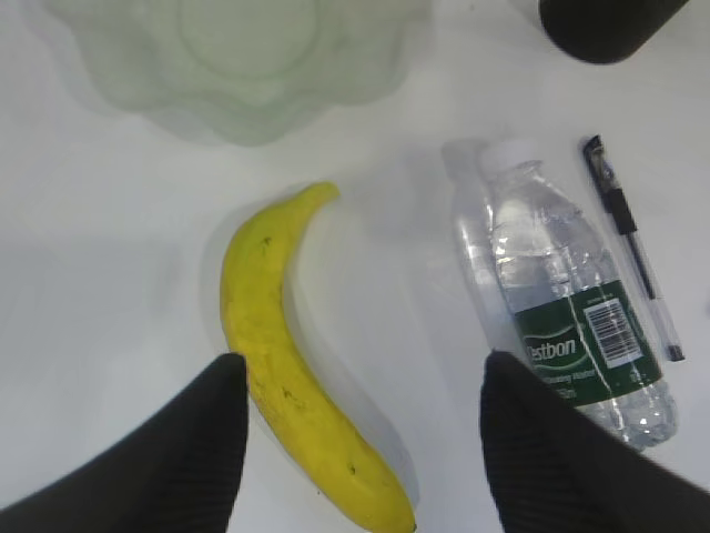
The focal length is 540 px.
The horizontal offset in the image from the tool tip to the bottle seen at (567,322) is 4 inches right.
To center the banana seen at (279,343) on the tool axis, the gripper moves 2 inches left and 3 inches down.
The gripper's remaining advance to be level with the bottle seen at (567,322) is 6 inches.
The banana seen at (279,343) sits 6 inches from the gripper's fingertips.
